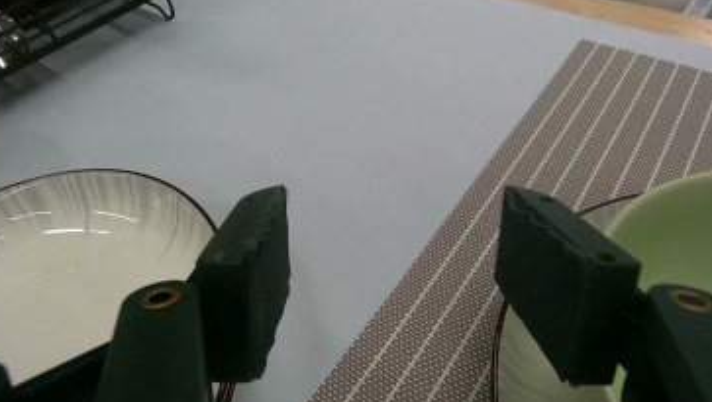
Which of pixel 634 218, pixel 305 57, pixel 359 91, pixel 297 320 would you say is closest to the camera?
pixel 634 218

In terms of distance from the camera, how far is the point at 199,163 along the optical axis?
0.259 m

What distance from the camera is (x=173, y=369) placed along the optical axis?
0.053 meters

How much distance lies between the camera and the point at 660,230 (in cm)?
13.5

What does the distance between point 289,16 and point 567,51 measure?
8.84 inches

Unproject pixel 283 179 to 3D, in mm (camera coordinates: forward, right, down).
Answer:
(246, -42, -13)

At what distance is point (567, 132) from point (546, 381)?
15.8cm

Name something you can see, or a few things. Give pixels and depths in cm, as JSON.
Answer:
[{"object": "striped mat", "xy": [607, 144], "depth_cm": 24.0}]

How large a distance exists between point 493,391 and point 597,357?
0.072 meters

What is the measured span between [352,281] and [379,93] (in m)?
0.141

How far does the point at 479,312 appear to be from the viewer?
0.186 metres

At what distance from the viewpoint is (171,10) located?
38.0cm

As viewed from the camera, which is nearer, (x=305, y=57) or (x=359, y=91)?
(x=359, y=91)

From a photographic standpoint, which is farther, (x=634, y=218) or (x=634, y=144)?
(x=634, y=144)

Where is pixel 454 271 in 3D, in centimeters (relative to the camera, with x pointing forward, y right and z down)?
(19.9, 4.6, 3.3)

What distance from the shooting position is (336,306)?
0.194m

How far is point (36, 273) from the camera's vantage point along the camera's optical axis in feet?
0.661

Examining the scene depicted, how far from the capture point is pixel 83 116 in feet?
0.985
